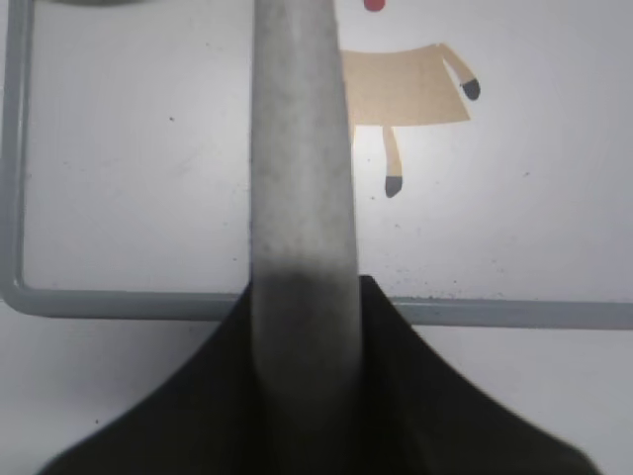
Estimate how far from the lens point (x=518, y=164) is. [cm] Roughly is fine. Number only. 15
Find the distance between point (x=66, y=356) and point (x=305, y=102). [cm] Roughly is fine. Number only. 12
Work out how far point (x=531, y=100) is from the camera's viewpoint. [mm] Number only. 151
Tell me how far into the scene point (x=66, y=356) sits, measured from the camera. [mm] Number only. 158
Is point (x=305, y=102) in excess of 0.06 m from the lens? Yes.
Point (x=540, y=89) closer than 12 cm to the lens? No.
